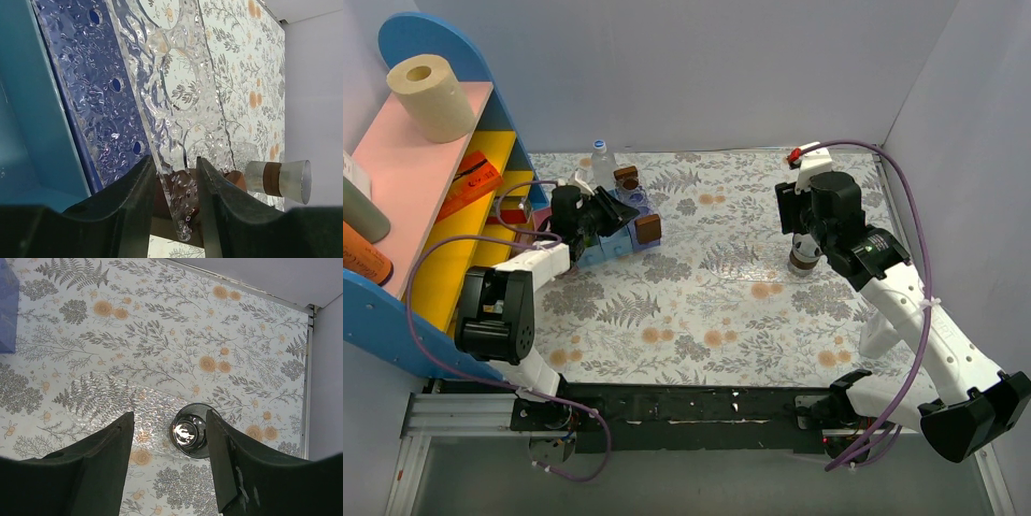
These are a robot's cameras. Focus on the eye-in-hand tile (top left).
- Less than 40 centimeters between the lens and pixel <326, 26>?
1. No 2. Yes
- 1.
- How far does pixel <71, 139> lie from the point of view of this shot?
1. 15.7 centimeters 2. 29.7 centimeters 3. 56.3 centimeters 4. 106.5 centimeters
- 1.
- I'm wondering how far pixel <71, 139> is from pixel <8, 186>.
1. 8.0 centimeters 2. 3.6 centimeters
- 1.
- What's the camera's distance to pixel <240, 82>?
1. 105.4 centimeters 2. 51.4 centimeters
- 2.
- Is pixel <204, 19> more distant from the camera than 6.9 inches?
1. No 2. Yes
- 2.
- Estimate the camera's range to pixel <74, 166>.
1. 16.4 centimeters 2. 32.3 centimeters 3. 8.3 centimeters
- 1.
